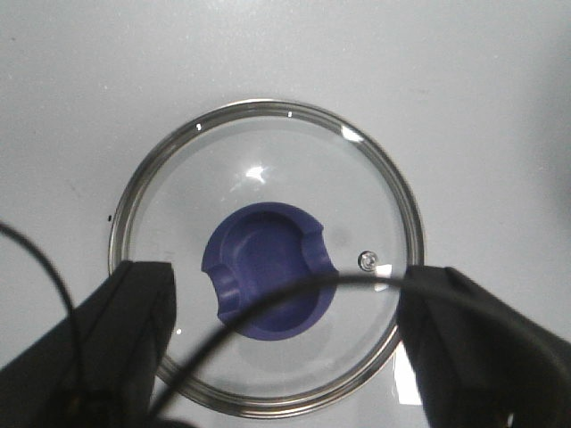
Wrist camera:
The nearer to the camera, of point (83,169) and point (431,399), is point (431,399).
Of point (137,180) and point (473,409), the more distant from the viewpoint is point (137,180).
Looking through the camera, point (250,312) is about 19 cm away.
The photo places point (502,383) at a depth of 8 cm.
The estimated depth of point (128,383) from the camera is 8 cm.
